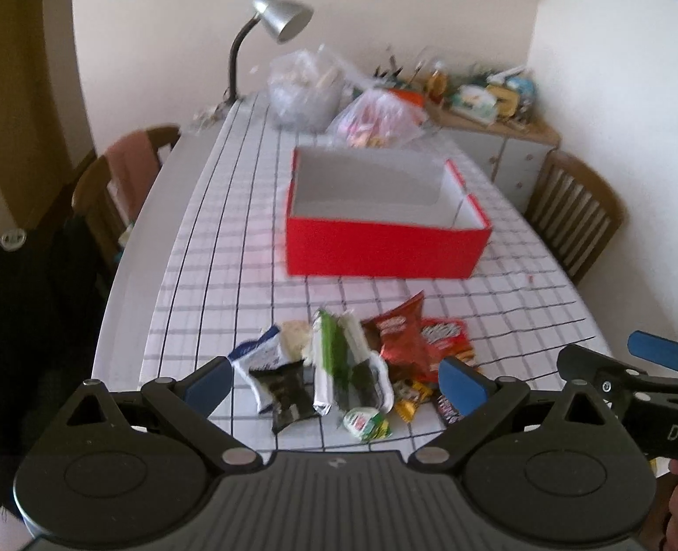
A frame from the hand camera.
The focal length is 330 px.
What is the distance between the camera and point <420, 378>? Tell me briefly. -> 332 mm or so.
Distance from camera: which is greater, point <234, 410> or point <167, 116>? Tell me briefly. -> Point <167, 116> is deeper.
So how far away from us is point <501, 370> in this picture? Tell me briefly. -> Depth: 372 mm.
